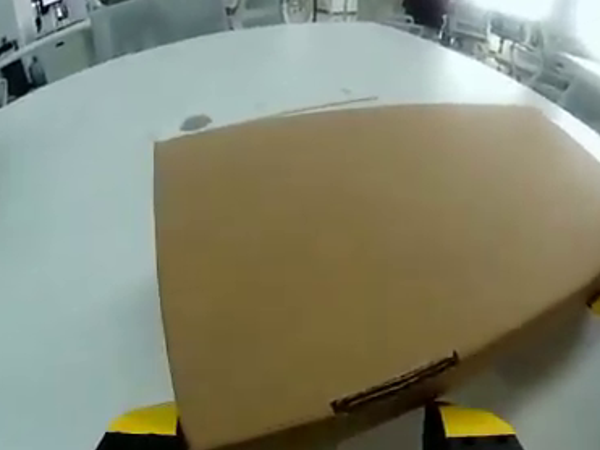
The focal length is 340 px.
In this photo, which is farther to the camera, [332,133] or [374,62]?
[374,62]

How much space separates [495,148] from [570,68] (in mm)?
2260

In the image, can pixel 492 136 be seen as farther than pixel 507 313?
Yes

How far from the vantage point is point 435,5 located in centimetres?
259.9

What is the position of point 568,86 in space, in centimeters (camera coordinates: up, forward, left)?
(94.5, 155.8, -169.5)

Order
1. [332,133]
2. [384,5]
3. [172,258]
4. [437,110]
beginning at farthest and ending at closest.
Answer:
[384,5] → [437,110] → [332,133] → [172,258]

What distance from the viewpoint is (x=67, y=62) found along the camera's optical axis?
2.119 meters

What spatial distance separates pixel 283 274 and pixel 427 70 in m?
0.624

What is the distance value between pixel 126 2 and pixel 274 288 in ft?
3.825

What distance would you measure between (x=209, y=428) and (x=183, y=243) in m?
0.070

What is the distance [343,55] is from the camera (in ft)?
2.046

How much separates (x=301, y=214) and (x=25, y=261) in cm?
27.1

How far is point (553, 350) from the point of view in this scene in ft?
0.587

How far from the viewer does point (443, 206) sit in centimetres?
14.8

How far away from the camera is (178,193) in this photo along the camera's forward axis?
14.8 cm

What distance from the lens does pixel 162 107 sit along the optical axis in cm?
44.7

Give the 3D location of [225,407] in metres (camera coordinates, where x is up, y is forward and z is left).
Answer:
(-0.052, 0.087, 0.022)

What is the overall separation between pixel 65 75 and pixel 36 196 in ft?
9.142

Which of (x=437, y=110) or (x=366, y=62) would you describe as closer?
(x=437, y=110)

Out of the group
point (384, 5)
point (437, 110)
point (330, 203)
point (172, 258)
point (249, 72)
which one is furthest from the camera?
point (384, 5)

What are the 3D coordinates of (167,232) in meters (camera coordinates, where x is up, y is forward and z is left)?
(-0.002, 0.132, 0.054)

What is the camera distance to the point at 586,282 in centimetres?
11.9

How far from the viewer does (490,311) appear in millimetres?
110
